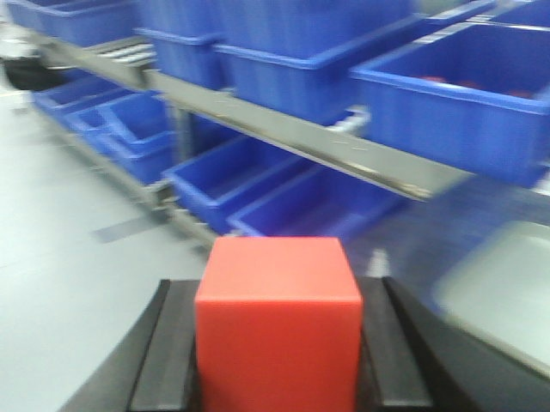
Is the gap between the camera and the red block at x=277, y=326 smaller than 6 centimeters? no
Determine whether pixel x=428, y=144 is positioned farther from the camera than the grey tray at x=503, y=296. yes
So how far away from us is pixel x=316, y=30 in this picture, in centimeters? 89.9 centimeters from the camera.
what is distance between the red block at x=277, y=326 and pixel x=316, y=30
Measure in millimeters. They're about 897 millimeters apart.
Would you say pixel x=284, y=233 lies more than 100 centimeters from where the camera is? yes
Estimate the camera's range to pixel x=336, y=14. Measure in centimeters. 95.5 centimeters, roughly.
